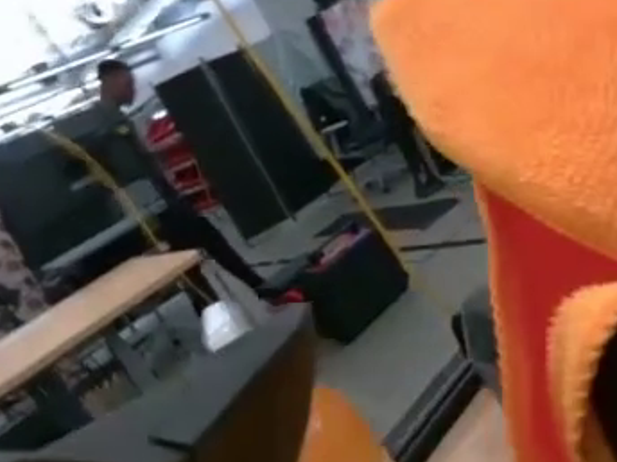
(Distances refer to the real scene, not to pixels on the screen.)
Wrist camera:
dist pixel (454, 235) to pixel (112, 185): 1.9 meters
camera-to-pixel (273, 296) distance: 3.1 meters
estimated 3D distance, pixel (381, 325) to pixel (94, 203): 1.4 meters
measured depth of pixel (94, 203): 2.8 meters
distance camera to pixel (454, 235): 3.5 meters
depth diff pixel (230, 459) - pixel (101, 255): -2.6 meters
